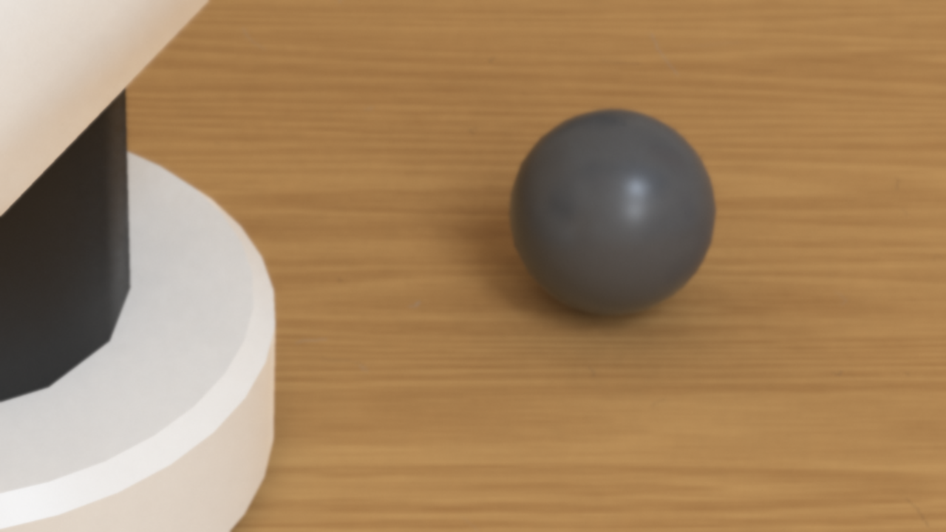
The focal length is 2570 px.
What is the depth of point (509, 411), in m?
0.509
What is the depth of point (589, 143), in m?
0.516
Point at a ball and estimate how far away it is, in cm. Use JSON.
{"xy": [612, 211], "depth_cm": 51.0}
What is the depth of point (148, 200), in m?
0.501
